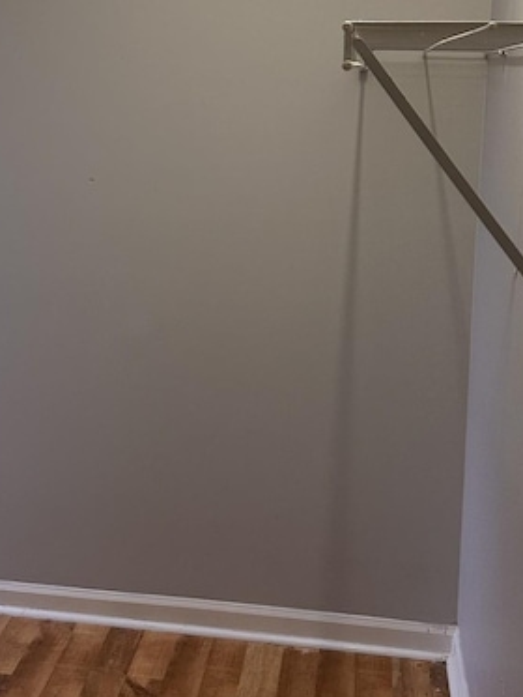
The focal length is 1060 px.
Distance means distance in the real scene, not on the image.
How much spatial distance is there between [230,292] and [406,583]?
90cm

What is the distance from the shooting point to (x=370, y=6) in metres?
2.60

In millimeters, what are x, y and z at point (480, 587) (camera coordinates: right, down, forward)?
(467, 505, 2392)

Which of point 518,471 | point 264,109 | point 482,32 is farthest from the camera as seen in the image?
point 264,109

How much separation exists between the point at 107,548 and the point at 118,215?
92cm

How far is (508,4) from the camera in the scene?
89.3 inches

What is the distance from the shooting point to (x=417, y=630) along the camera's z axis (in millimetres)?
2950

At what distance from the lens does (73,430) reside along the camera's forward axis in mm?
2910

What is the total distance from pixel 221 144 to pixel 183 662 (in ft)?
4.39

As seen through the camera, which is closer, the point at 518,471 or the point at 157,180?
the point at 518,471

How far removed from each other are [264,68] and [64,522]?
53.2 inches

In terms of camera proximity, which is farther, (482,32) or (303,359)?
(303,359)

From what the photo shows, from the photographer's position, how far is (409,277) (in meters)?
2.74

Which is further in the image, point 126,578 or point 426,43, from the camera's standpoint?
point 126,578

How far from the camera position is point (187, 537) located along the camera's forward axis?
295cm

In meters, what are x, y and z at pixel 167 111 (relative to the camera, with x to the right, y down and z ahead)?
(-0.24, -0.61, 2.69)

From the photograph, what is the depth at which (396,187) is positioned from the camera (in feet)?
8.83

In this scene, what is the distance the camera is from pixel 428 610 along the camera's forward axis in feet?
9.66

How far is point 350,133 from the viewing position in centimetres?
267

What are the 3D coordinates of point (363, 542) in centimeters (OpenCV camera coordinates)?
(27, 51, 292)

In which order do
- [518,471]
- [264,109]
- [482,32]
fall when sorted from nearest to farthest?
[482,32]
[518,471]
[264,109]

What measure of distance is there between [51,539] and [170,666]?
1.58 ft

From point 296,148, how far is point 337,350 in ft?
1.76
